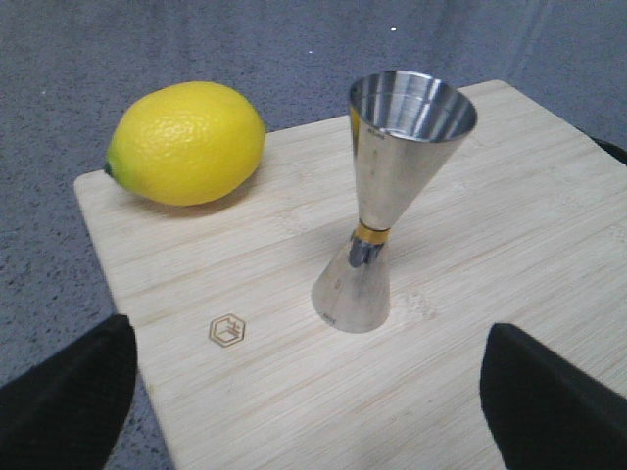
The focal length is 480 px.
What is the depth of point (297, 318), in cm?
23.8
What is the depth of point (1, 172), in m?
0.311
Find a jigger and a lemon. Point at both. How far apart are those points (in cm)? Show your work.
Jigger: at (409, 119), depth ~ 18.8 cm
Lemon: at (186, 144), depth ~ 24.3 cm
Offset across the image ~ 10.1 cm
Depth offset = 24.3 - 18.8 = 5.5 cm
Distance = sqrt(offset across the image**2 + depth offset**2) = sqrt(10.1**2 + 5.5**2) = 11.5 cm
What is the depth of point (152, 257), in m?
0.254
